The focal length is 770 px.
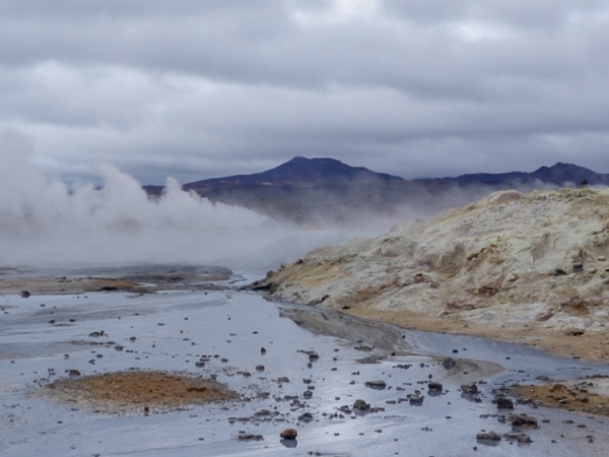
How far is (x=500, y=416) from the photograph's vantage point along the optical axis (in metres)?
12.1

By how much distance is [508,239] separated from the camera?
26407mm

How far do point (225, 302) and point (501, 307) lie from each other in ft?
40.3

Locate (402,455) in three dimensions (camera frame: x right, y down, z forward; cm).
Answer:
(130, 303, 1026)

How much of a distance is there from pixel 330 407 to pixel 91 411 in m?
3.87

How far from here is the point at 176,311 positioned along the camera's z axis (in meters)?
27.7

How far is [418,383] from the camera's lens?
14768 mm

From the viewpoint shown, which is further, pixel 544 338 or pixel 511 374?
pixel 544 338

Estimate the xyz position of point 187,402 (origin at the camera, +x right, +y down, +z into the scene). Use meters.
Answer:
(-2.00, 2.97, 12.98)

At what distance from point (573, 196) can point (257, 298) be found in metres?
13.6

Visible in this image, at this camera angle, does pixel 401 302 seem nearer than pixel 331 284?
Yes

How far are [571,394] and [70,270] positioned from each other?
4087cm

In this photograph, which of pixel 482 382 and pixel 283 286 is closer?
pixel 482 382

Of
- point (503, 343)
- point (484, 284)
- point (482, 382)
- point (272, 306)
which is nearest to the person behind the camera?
point (482, 382)

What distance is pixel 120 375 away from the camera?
48.5 feet

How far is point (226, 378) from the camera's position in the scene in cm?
1512

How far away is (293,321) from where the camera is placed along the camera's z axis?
24.8 m

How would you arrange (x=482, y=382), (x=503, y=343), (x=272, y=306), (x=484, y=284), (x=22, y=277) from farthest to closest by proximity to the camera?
(x=22, y=277) > (x=272, y=306) > (x=484, y=284) > (x=503, y=343) > (x=482, y=382)

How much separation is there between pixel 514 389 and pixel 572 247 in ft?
36.5

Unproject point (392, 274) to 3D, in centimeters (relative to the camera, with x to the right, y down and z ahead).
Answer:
(331, 175, 2904)

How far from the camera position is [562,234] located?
2499cm

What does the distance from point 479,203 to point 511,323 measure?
12001mm

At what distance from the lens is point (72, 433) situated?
1100cm
